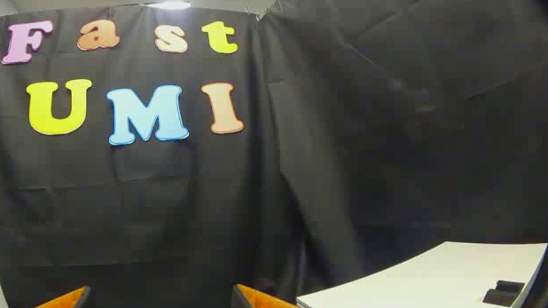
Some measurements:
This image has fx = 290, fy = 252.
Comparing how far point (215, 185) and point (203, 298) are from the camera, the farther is point (215, 185).
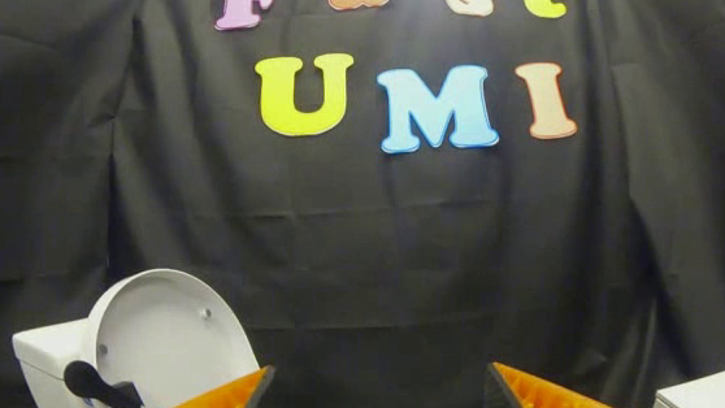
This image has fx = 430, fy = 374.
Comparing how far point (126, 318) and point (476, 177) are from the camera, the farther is point (476, 177).
